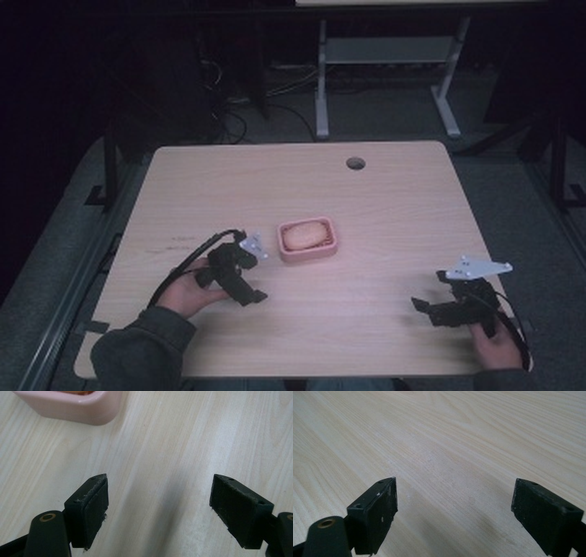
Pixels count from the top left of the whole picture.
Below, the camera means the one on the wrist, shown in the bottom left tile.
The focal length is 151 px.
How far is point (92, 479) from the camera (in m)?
0.087
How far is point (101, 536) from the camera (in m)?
0.131
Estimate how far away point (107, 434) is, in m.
0.143
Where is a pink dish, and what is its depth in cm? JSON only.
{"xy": [74, 407], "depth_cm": 11.8}
